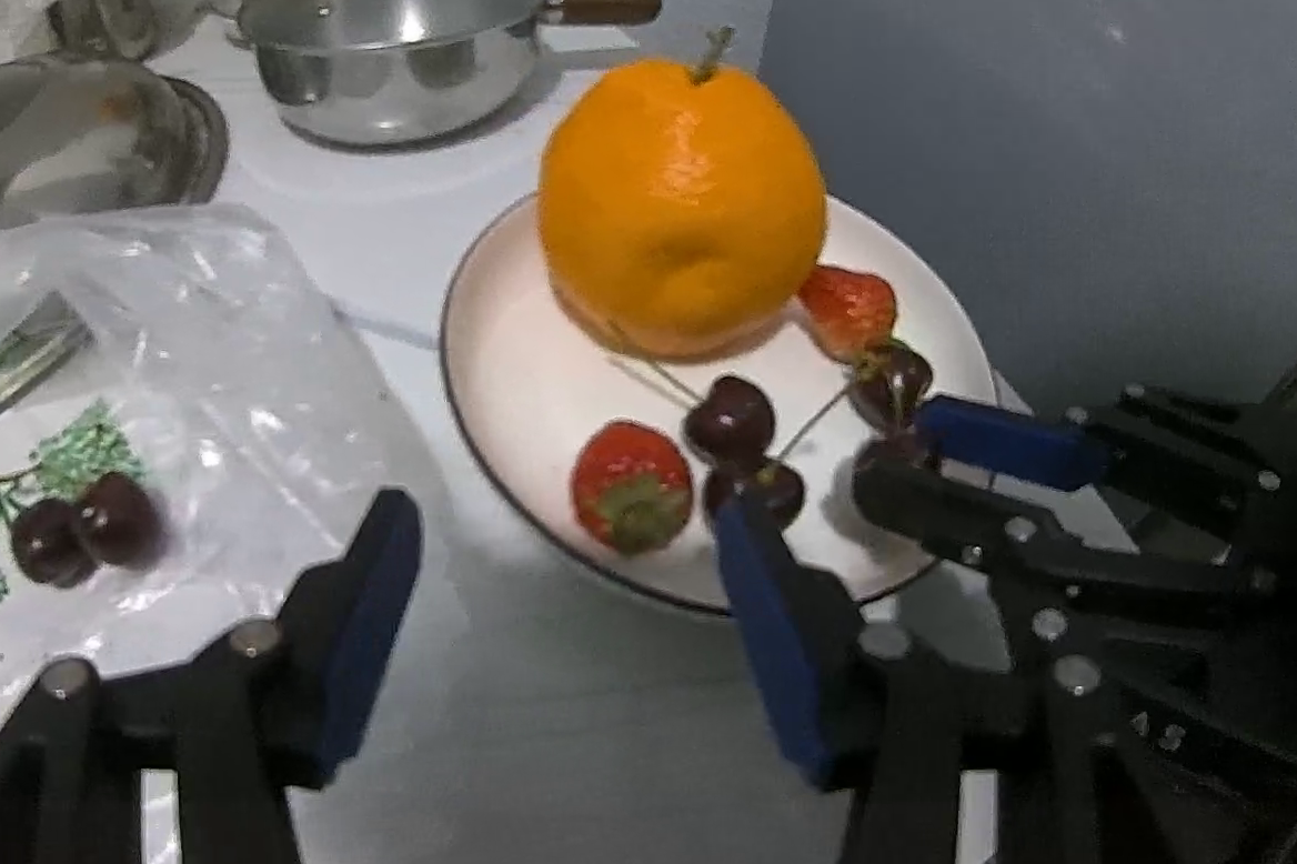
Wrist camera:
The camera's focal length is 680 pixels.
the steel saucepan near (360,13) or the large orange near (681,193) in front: large orange
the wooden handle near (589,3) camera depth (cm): 34
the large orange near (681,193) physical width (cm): 9
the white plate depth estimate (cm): 22
